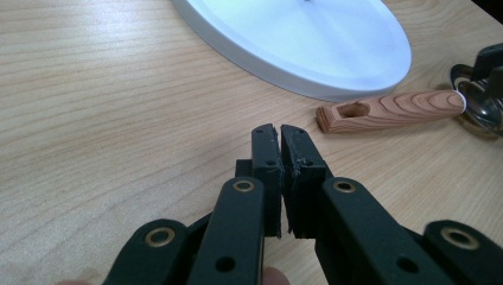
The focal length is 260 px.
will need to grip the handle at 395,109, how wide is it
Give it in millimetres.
19 millimetres.
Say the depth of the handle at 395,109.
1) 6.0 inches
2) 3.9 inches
1) 6.0 inches
